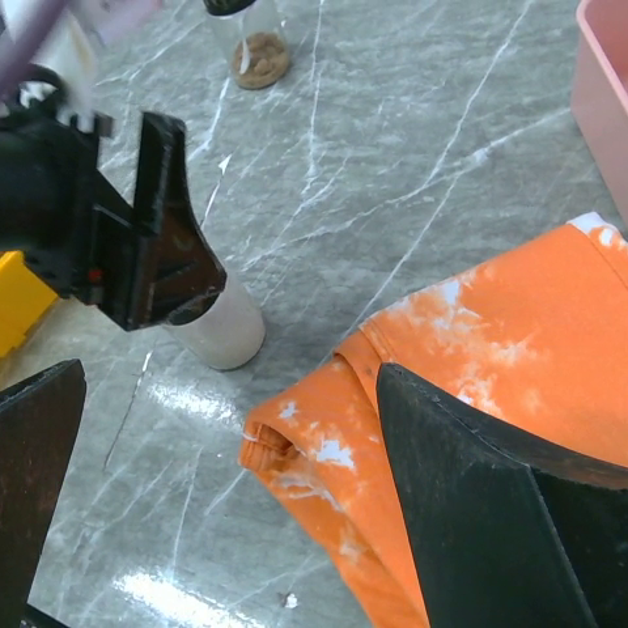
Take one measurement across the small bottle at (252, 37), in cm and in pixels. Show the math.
Physical size: about 6.1 cm
Edges: (223, 47), (282, 29)
Size in the image = sqrt((282 - 223)^2 + (47 - 29)^2) = 62 px
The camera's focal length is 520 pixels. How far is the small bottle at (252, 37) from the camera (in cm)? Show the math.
Depth = focal length * physical size / size in the image = 520 * 6.1 / 62 = 51.2 cm
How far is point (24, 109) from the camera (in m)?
0.24
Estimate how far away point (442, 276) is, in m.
0.38
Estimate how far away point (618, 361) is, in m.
0.28
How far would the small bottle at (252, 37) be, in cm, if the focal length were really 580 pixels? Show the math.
Depth = focal length * physical size / size in the image = 580 * 6.1 / 62 = 57.1 cm
